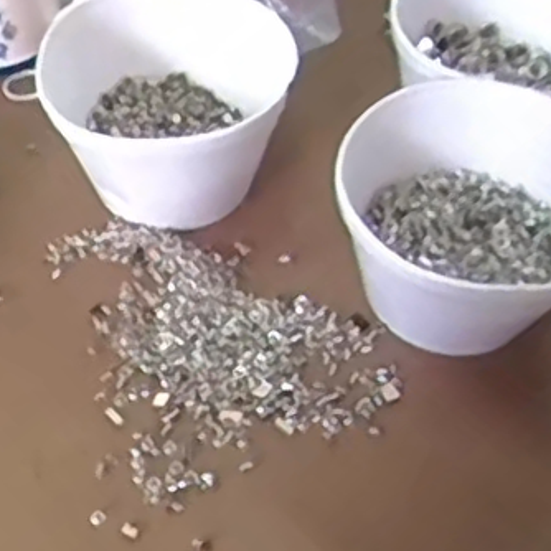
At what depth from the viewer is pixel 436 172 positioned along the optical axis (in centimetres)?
50.6

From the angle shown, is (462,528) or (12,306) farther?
(12,306)

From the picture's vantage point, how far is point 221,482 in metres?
0.427

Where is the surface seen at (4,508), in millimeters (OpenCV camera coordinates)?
(-121, 104, 415)

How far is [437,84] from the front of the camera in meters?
0.481

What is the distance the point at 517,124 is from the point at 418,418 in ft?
0.499

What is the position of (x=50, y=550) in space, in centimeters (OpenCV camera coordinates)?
(-9.8, 11.9, 40.4)

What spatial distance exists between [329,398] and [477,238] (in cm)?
11.3

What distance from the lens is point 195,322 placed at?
1.562ft

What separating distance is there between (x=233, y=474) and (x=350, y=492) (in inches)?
2.11

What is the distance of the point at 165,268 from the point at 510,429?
0.192 meters

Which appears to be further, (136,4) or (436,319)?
(136,4)

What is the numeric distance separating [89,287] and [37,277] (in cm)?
2.9

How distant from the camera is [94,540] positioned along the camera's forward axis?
0.409 metres

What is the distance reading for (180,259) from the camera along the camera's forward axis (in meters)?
0.504

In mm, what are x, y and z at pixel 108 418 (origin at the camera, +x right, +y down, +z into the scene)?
(-79, 67, 446)

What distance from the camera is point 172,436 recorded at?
44.3cm

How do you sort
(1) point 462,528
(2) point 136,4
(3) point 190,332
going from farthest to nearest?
(2) point 136,4, (3) point 190,332, (1) point 462,528

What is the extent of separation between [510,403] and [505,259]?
7.4 centimetres

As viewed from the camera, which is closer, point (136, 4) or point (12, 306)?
point (12, 306)

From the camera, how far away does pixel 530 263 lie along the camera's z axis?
47.0 centimetres

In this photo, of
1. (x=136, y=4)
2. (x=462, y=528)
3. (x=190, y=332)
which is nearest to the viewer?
(x=462, y=528)

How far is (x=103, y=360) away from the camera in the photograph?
0.467 metres
